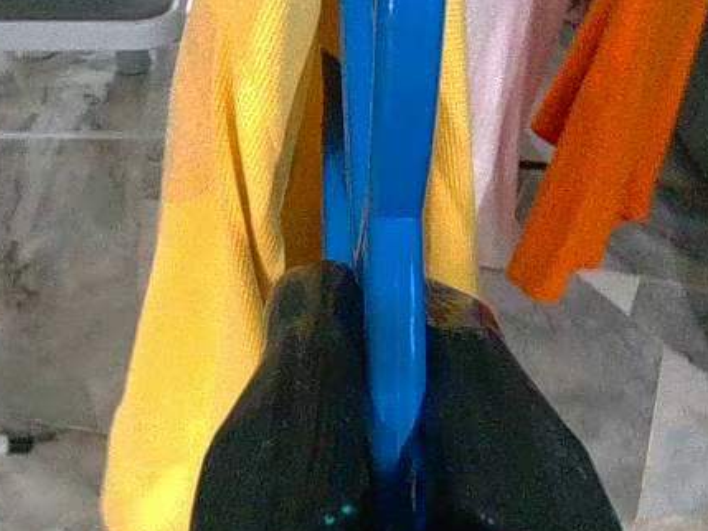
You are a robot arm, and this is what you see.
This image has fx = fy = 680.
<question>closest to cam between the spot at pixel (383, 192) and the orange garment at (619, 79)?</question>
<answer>Between the spot at pixel (383, 192) and the orange garment at (619, 79), the one more in the foreground is the spot at pixel (383, 192).</answer>
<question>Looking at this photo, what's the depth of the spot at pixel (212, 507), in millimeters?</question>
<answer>From the viewpoint of this photo, the spot at pixel (212, 507) is 59 mm away.</answer>
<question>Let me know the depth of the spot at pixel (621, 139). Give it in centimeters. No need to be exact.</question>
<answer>The spot at pixel (621, 139) has a depth from the camera of 82 cm.</answer>
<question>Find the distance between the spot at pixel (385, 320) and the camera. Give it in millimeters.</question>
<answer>The z-distance from the camera to the spot at pixel (385, 320) is 69 mm.</answer>
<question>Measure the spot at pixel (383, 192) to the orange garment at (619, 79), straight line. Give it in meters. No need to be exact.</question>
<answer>The estimated distance from the orange garment at (619, 79) to the spot at pixel (383, 192) is 0.77 m.</answer>
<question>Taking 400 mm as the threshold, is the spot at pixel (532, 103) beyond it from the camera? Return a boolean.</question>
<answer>true</answer>
